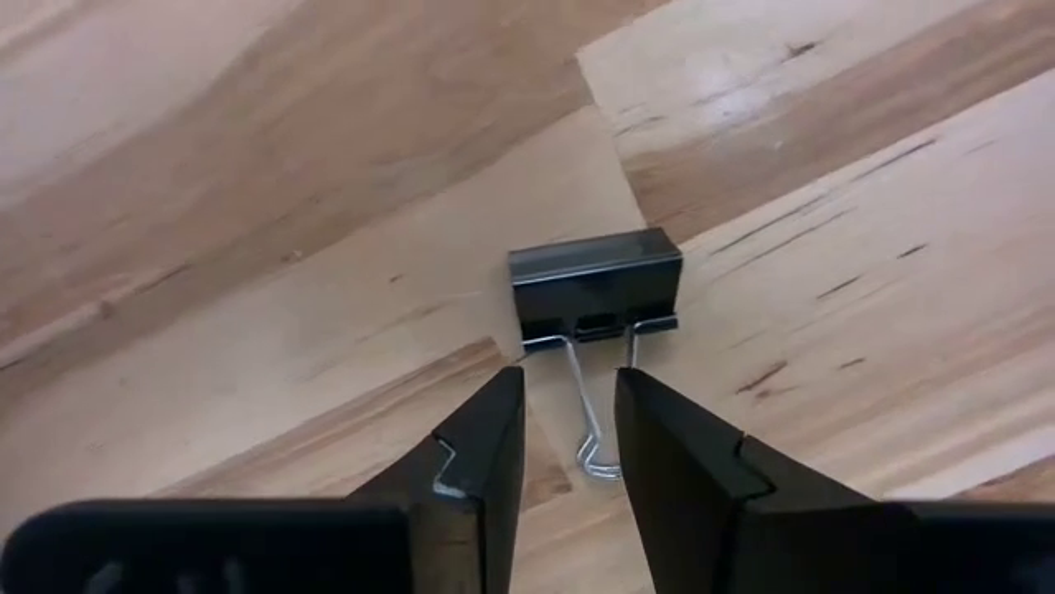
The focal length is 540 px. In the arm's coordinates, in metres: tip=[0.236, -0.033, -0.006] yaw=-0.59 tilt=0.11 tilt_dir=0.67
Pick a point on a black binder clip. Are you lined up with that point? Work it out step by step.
Black binder clip: pixel (595, 286)
Spot straight below the gripper: (574, 375)
Offset right in the image ≈ 0.003 m
Offset up in the image ≈ 0.022 m
Image right, in the arm's axes = (cos(yaw), sin(yaw)) = (cos(-0.59), sin(-0.59)) = (0.831, -0.556)
Image up, in the arm's axes = (-sin(yaw), cos(yaw)) = (0.556, 0.831)
Move = offset right × image right + offset up × image up = 0.003 × (0.831, -0.556) + 0.022 × (0.556, 0.831) = (0.015, 0.017) m
Target = tip + move = (0.236, -0.033) + (0.015, 0.017) = (0.251, -0.016) m
Length of the move = √(0.015² + 0.017²) = 0.023 m
Lined up (within 0.02 m)? 0.023 ≥ 0.02, so no
